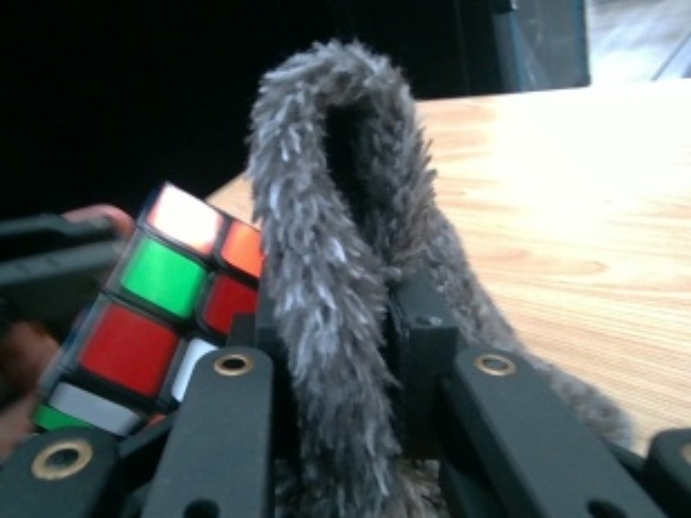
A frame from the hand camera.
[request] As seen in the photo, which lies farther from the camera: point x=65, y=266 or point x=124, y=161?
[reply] Point x=124, y=161.
